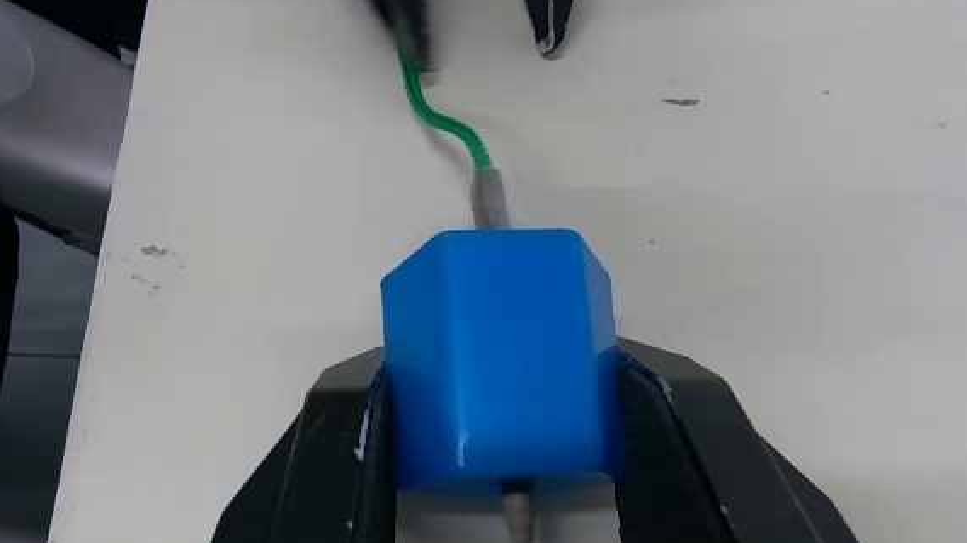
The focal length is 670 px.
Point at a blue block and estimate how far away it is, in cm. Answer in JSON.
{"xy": [501, 370], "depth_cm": 7.8}
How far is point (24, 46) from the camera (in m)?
0.29
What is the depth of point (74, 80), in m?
0.30
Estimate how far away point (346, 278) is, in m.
0.11
